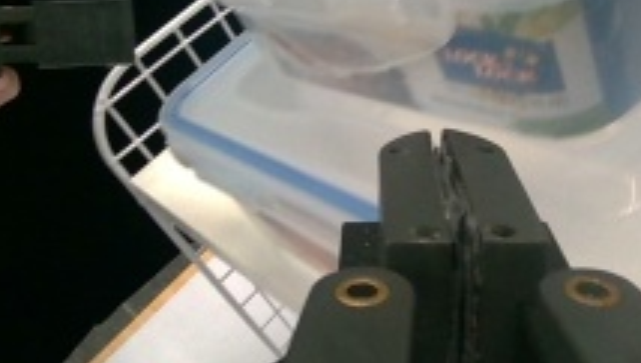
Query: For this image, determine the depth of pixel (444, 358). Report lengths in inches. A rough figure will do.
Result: 3 in, roughly.
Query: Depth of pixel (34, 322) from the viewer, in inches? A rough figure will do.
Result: 47 in, roughly.
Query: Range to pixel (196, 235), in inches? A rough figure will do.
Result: It's 12 in away.
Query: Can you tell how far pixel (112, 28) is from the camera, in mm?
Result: 237 mm.
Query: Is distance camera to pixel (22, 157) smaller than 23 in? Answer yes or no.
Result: no
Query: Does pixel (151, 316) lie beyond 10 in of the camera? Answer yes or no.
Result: yes
